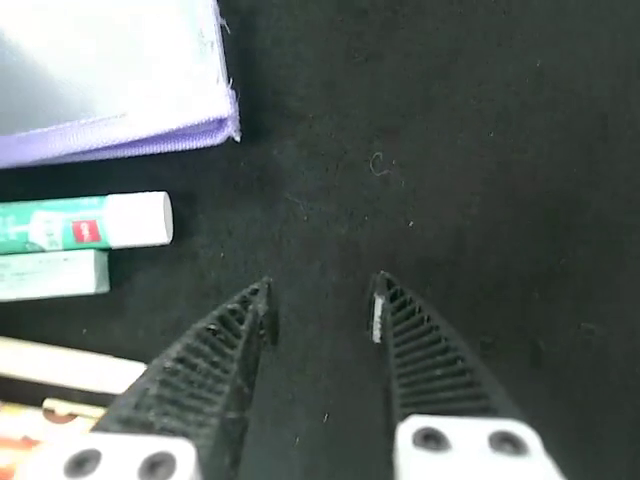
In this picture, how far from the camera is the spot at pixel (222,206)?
18.8 centimetres.
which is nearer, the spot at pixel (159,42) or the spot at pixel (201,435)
The spot at pixel (201,435).
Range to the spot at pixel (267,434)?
17.8 centimetres.
